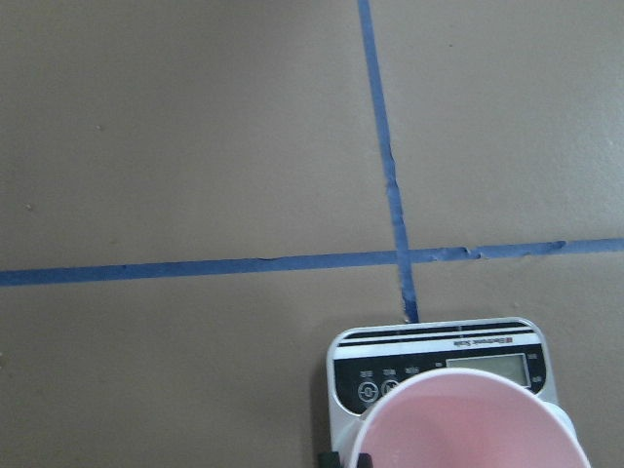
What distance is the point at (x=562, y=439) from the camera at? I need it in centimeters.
20.2
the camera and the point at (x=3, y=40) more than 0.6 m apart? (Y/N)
N.
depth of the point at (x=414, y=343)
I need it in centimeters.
28.9
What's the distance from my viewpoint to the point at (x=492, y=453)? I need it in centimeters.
22.9
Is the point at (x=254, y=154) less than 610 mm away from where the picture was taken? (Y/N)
Y.
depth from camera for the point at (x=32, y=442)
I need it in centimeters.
25.8
